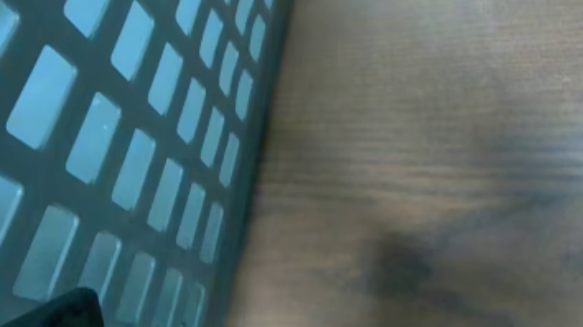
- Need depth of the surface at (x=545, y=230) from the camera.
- Maybe 23.7 centimetres.
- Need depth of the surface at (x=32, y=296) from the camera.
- Maybe 13.7 centimetres.
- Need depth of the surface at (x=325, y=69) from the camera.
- Maybe 31.8 centimetres.
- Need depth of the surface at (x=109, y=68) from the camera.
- Maybe 16.2 centimetres.
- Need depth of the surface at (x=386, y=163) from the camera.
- Maybe 27.9 centimetres.
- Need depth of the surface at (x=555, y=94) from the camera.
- Maybe 26.3 centimetres.
